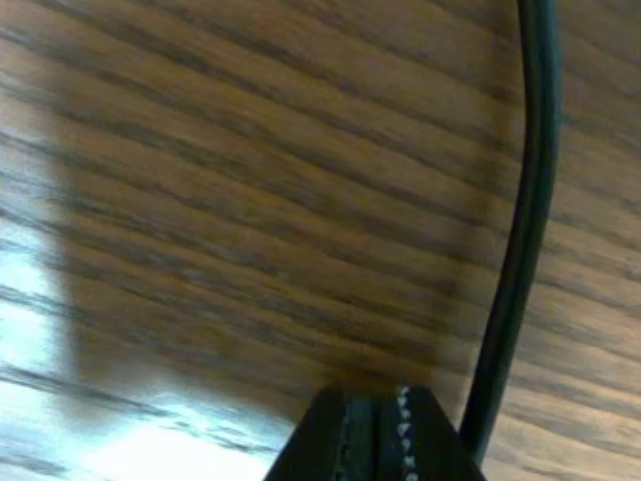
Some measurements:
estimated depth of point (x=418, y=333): 9.6 cm
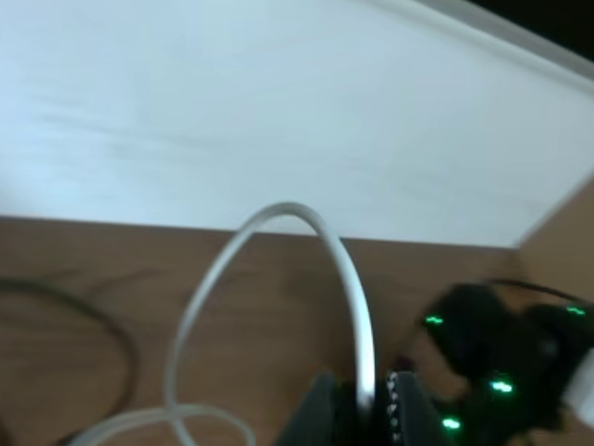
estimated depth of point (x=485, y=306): 44.3 cm
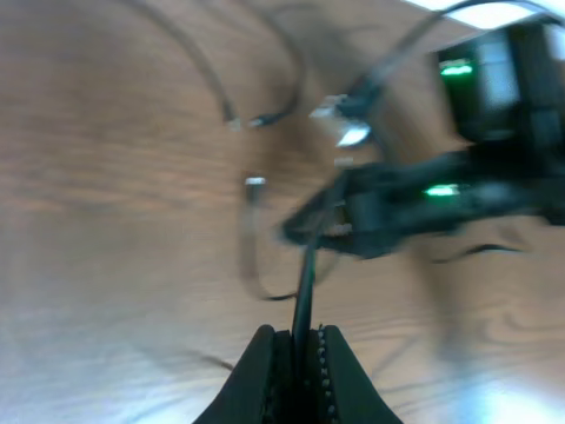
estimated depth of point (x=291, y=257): 44.5 cm
